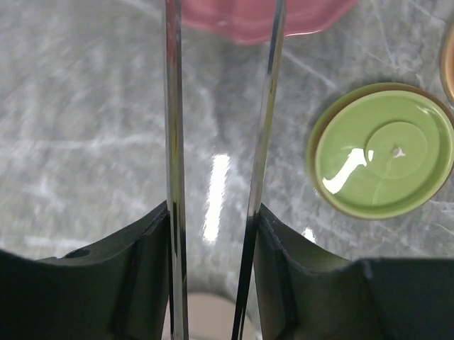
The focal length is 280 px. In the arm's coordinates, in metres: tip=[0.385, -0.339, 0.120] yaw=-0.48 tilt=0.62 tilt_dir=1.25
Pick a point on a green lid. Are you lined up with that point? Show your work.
Green lid: at (384, 159)
Spot straight below the gripper: (233, 161)
Error right in the image ≈ 0.122 m
Error up in the image ≈ 0.008 m
Image right, in the arm's axes = (cos(yaw), sin(yaw)) = (cos(-0.48), sin(-0.48)) = (0.887, -0.462)
Image up, in the arm's axes = (-sin(yaw), cos(yaw)) = (0.462, 0.887)
Move = error right · image right + error up · image up = 0.122 · (0.887, -0.462) + 0.008 · (0.462, 0.887) = (0.112, -0.049) m
Goal = tip + move = (0.385, -0.339) + (0.112, -0.049) = (0.497, -0.388) m
Distance to move = √(0.112² + (-0.049)²) = 0.122 m
Lined up (within 0.02 m)? 0.122 ≥ 0.02, so no
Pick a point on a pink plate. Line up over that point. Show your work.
Pink plate: at (242, 20)
Spot straight below the gripper: (233, 161)
Error right in the image ≈ 0.006 m
Error up in the image ≈ 0.109 m
Image right, in the arm's axes = (cos(yaw), sin(yaw)) = (cos(-0.48), sin(-0.48)) = (0.887, -0.462)
Image up, in the arm's axes = (-sin(yaw), cos(yaw)) = (0.462, 0.887)
Move = error right · image right + error up · image up = 0.006 · (0.887, -0.462) + 0.109 · (0.462, 0.887) = (0.056, 0.094) m
Goal = tip + move = (0.385, -0.339) + (0.056, 0.094) = (0.441, -0.245) m
Distance to move = √(0.056² + 0.094²) = 0.109 m
Lined up already (within 0.02 m)? 0.109 ≥ 0.02, so no
